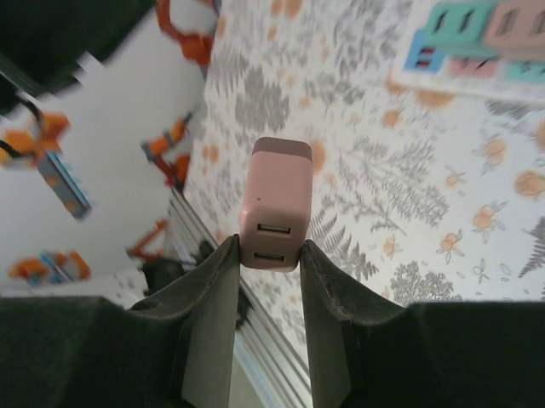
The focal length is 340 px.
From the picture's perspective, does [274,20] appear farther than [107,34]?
Yes

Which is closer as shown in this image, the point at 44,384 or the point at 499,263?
the point at 44,384

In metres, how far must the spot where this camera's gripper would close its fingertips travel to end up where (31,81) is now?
0.18

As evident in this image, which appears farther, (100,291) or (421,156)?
(100,291)

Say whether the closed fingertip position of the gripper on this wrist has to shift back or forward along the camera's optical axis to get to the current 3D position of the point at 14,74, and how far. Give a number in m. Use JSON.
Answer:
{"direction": "forward", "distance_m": 0.047}

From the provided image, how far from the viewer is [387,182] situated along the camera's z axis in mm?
348

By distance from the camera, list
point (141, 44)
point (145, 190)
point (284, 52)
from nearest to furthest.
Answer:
point (284, 52) < point (141, 44) < point (145, 190)

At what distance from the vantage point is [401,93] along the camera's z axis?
1.094 feet

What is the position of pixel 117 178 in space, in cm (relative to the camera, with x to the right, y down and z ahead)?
(-35.9, -5.6, 76.2)

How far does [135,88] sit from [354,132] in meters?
0.51

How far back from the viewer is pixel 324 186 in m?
0.42

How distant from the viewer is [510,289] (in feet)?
0.86

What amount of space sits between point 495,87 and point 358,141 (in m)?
0.15

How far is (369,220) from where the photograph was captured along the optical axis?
1.206 ft

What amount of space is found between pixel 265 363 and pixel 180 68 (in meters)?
0.61

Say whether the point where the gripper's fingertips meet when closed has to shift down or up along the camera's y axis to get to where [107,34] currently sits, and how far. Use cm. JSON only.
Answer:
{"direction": "up", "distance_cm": 12.6}

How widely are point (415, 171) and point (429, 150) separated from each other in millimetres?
23

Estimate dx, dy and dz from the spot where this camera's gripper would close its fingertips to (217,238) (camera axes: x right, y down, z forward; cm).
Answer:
(-11.0, 5.1, 51.0)

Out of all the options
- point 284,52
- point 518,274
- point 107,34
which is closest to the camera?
point 107,34

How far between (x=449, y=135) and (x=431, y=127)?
0.02 m

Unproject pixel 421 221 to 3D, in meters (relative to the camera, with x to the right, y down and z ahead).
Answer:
(0.141, 0.018, 0.319)

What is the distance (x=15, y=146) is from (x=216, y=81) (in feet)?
1.30

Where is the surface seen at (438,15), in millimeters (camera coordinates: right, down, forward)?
(113, -128, 227)

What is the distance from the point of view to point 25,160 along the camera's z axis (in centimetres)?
64.4

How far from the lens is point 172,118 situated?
30.08 inches

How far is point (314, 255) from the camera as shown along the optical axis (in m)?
0.12

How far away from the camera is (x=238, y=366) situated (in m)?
0.60
